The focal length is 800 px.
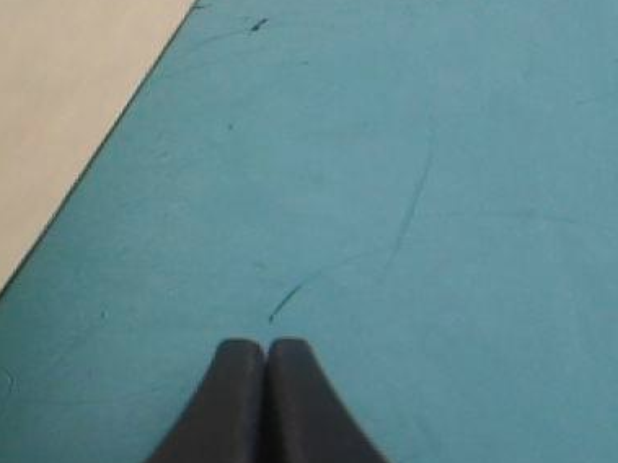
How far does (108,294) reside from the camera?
0.192 meters

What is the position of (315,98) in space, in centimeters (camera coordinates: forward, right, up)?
(21.4, 0.2, 3.6)

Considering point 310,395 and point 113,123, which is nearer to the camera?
point 310,395

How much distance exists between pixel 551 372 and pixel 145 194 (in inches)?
4.23

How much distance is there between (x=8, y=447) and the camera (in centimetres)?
18.0

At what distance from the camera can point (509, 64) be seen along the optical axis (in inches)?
8.81

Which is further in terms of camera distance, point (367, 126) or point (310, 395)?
point (367, 126)

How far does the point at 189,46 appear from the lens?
215 millimetres

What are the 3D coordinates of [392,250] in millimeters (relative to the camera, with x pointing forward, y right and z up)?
(204, 21, -5)

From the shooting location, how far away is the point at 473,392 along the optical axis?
0.196 metres

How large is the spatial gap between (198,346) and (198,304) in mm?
10

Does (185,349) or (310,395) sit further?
(185,349)

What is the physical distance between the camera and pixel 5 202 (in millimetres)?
191

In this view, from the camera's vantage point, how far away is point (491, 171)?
214mm

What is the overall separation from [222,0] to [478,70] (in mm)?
73

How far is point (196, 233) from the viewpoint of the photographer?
0.654 ft

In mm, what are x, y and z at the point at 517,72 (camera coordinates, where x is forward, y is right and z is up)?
(223, 57, 44)

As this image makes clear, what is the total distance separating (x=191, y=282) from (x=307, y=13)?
8.2 centimetres

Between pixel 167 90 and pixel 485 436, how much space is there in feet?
0.381

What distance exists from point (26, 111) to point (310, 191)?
0.243 feet

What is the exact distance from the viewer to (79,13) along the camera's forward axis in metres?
0.203
